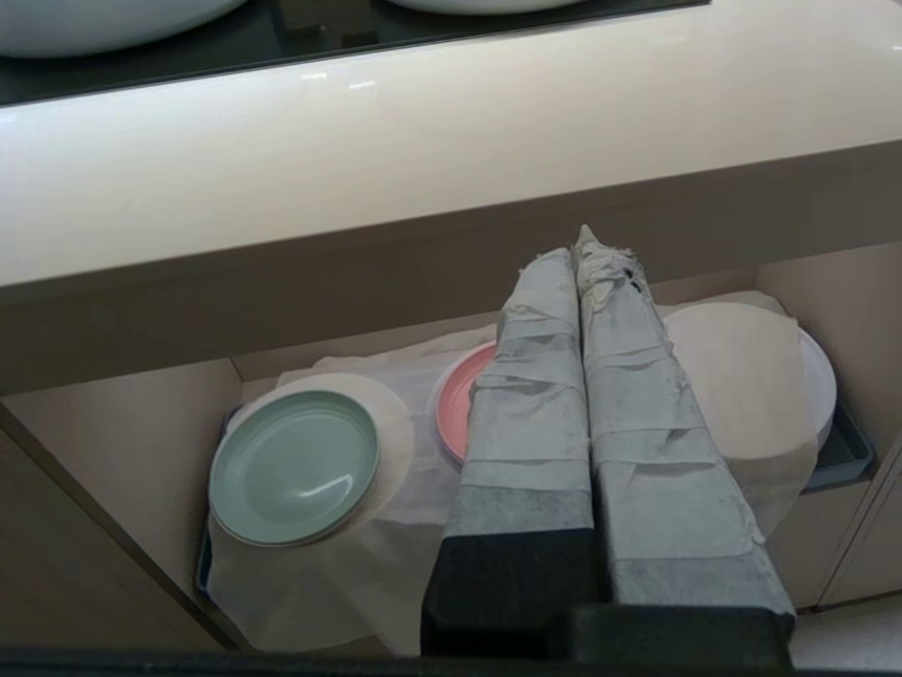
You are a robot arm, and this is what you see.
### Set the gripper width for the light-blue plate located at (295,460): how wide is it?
19.0 cm

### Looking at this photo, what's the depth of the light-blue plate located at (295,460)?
77.1 cm

